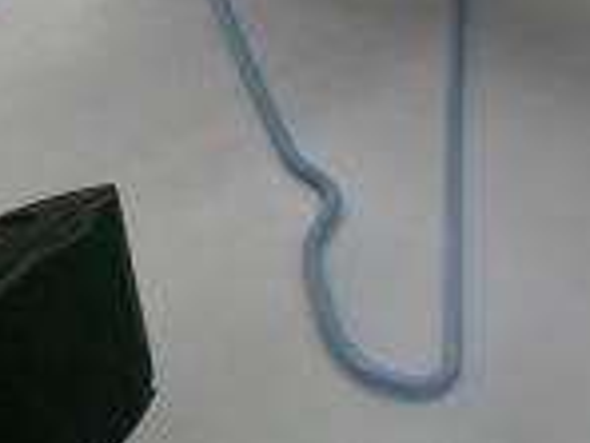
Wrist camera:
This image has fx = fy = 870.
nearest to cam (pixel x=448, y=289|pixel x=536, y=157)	pixel x=448, y=289
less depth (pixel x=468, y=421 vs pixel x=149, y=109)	pixel x=468, y=421
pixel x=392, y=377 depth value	210 mm
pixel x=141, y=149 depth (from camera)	271 mm
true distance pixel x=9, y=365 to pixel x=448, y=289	166 mm
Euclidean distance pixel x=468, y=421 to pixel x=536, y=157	102 mm
